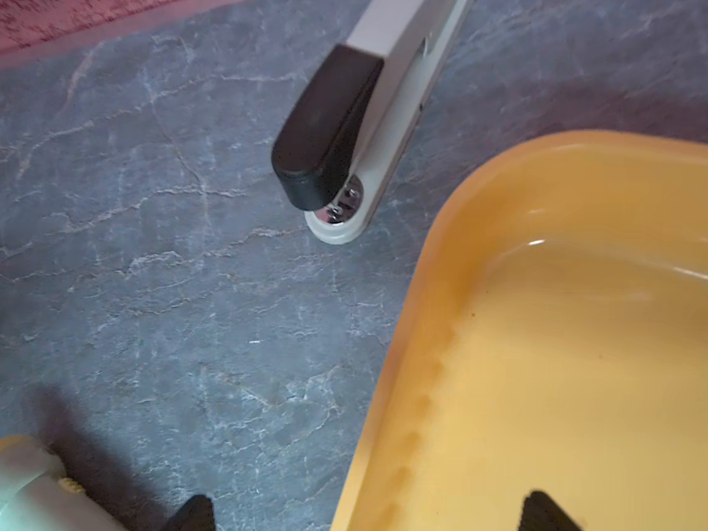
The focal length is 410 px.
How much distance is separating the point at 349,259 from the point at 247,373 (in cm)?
8.1

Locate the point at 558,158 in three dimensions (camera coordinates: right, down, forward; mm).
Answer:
(69, -33, 139)

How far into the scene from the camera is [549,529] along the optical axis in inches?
3.23

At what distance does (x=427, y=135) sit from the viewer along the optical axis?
0.727 feet

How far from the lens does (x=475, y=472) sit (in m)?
0.178

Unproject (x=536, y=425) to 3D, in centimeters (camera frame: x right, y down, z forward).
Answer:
(8.0, 6.6, 17.5)

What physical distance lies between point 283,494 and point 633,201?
7.74 inches

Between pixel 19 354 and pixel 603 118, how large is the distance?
1.217 feet

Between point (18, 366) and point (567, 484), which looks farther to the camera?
point (18, 366)

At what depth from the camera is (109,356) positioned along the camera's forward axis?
0.830 feet

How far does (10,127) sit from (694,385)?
461mm

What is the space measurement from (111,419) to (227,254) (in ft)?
0.379

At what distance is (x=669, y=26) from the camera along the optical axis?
19.6 centimetres

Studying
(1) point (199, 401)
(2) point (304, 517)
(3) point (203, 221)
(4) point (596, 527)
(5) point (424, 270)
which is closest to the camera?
(5) point (424, 270)

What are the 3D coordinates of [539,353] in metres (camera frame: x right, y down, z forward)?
(0.083, 0.037, 0.181)

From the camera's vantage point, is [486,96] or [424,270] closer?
[424,270]

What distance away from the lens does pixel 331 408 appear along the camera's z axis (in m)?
0.205

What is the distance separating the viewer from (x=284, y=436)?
20.9cm

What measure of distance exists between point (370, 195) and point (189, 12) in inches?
7.69

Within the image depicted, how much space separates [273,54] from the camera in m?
0.265

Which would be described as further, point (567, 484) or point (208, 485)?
point (208, 485)

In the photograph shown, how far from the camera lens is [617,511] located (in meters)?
0.160

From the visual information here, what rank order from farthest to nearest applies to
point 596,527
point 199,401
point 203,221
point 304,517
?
point 203,221 → point 199,401 → point 304,517 → point 596,527
